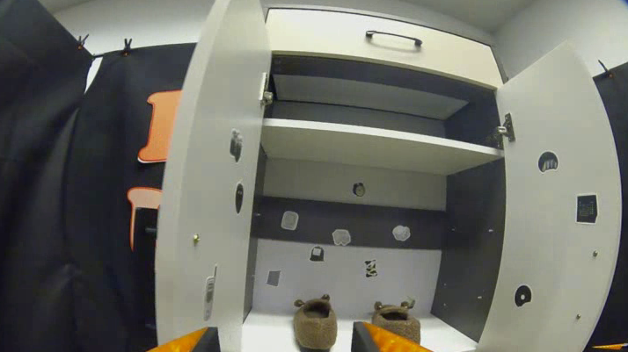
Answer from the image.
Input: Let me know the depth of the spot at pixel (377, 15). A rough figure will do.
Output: 54 centimeters
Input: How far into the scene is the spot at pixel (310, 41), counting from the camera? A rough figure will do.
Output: 52 centimeters
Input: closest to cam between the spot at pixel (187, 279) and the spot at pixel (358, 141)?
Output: the spot at pixel (187, 279)
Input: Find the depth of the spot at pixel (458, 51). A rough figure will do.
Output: 54 centimeters
